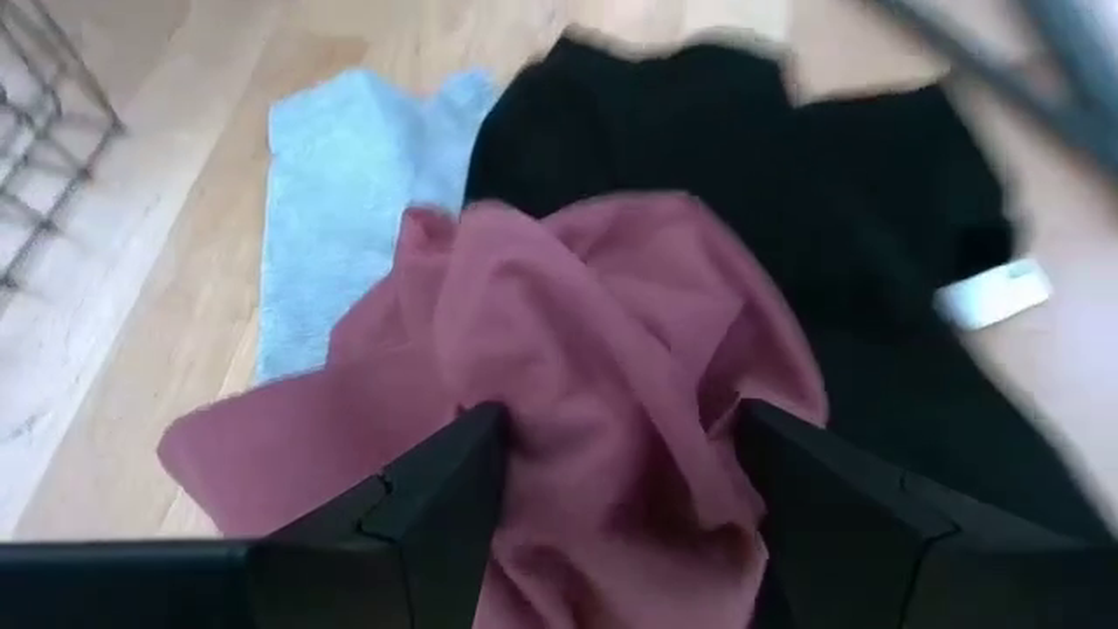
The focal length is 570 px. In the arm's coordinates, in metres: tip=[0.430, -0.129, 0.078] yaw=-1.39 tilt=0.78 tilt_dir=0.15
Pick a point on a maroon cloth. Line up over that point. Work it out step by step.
Maroon cloth: pixel (596, 315)
Spot straight below the gripper: (615, 418)
Error right in the image ≈ -0.004 m
Error up in the image ≈ 0.016 m
Image right, in the arm's axes = (cos(yaw), sin(yaw)) = (cos(-1.39), sin(-1.39)) = (0.180, -0.984)
Image up, in the arm's axes = (-sin(yaw), cos(yaw)) = (0.984, 0.180)
Move = error right × image right + error up × image up = -0.004 × (0.180, -0.984) + 0.016 × (0.984, 0.180) = (0.015, 0.007) m
Target = tip + move = (0.430, -0.129) + (0.015, 0.007) = (0.445, -0.122) m
Distance to move = √(0.015² + 0.007²) = 0.017 m
Lined up before the move (within 0.02 m)? 0.017 < 0.02, so yes
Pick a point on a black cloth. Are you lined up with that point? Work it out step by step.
Black cloth: pixel (851, 186)
Spot straight below the gripper: (615, 418)
Error right in the image ≈ 0.074 m
Error up in the image ≈ 0.074 m
Image right, in the arm's axes = (cos(yaw), sin(yaw)) = (cos(-1.39), sin(-1.39)) = (0.180, -0.984)
Image up, in the arm's axes = (-sin(yaw), cos(yaw)) = (0.984, 0.180)
Move = error right × image right + error up × image up = 0.074 × (0.180, -0.984) + 0.074 × (0.984, 0.180) = (0.086, -0.059) m
Target = tip + move = (0.430, -0.129) + (0.086, -0.059) = (0.516, -0.188) m
Distance to move = √(0.086² + (-0.059)²) = 0.104 m
Lined up (within 0.02 m)? 0.104 ≥ 0.02, so no
